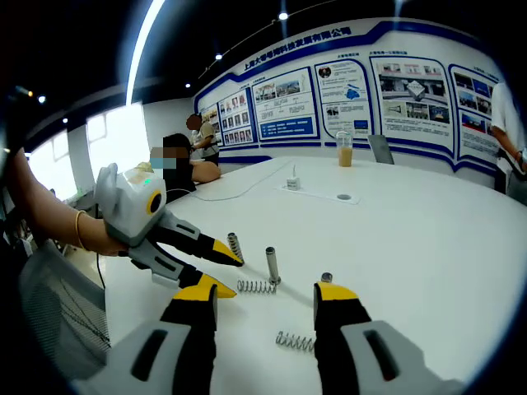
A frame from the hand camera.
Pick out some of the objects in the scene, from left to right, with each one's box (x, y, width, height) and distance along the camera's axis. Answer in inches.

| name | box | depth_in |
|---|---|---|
| metal spring | [227, 233, 18, 30] | 9.8 |
| metal spring | [237, 280, 40, 15] | 8.4 |
| metal cylindrical pin | [266, 247, 15, 38] | 8.6 |
| metal spring | [276, 331, 39, 21] | 4.9 |
| white power adapter | [287, 165, 14, 26] | 21.2 |
| metal cylindrical pin | [321, 272, 12, 11] | 5.9 |
| plastic cup with drink | [336, 131, 16, 36] | 28.7 |
| gray mesh chair | [368, 135, 26, 30] | 37.6 |

